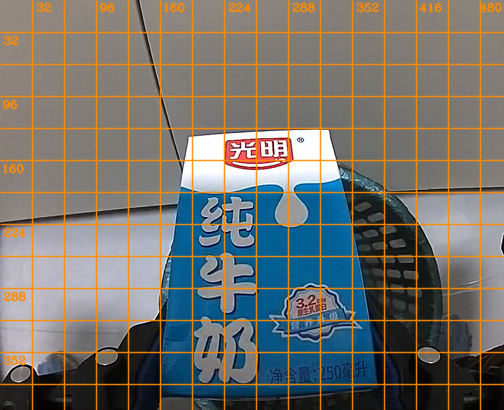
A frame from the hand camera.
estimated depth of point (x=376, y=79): 21 cm.
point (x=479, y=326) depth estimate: 52 cm.
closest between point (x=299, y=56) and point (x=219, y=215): Point (x=219, y=215).
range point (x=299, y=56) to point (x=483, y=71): 16 cm.
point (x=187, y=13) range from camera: 15 cm.
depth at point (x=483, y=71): 19 cm.
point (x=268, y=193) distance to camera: 12 cm.
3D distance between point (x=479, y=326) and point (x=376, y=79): 62 cm.
